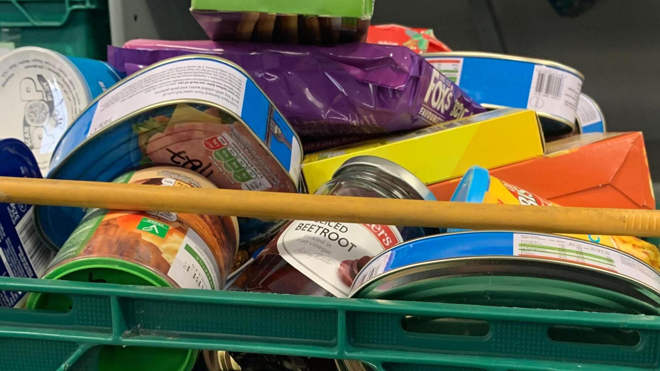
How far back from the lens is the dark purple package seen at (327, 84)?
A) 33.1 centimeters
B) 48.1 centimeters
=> B
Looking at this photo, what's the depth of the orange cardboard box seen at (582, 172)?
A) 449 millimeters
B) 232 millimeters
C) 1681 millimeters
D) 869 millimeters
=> A
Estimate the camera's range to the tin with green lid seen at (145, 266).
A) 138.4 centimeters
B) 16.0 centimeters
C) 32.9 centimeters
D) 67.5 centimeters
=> C
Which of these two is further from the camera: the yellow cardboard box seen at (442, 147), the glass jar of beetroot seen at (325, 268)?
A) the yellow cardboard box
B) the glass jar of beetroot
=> A
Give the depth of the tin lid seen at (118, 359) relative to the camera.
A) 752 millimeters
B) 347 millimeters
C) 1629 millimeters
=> B
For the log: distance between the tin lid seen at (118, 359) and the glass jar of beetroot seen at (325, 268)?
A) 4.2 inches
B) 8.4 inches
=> A
